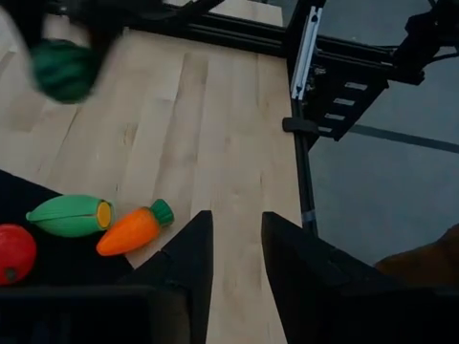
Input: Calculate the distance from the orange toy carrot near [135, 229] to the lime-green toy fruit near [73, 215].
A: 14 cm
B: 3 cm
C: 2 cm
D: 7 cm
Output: D
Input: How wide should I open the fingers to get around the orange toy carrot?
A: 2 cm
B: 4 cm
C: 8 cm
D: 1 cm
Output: B
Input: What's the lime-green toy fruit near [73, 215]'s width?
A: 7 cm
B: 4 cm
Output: B
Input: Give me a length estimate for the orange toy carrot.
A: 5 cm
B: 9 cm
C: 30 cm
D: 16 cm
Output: B
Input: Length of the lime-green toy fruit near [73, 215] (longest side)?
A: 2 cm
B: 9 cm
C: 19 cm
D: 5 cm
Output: B
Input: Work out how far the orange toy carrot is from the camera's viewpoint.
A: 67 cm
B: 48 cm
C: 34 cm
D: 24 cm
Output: C
